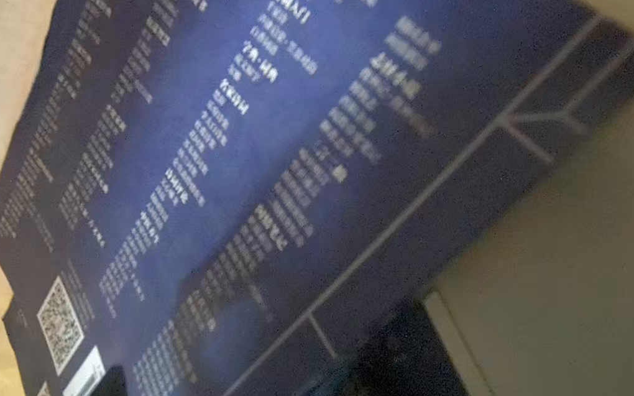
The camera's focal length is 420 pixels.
Operator: Give me the direct distance from the navy book near [256, 103] to point [15, 176]. Measure in cm. Number only.
Robot: 13.2
Operator: What is the distance between the camera and the navy book near [256, 103]? Measure in cm. Number only.
Robot: 9.8
Operator: From the camera's viewpoint, is point [15, 176] closer in than point [278, 242]?
Robot: No.
Operator: Say which is nearer to the lens: point [427, 30] or point [217, 11].
Robot: point [427, 30]
Operator: From this vantage point, how far off is point [135, 204]? Measure in cm. Number only.
Robot: 12.5
Operator: which one is more distant point [346, 142] or point [215, 252]
Robot: point [215, 252]
Operator: How far apart are point [346, 142] and point [215, 252] in real space, point to point? Measure in cm. Number only.
Robot: 4.6
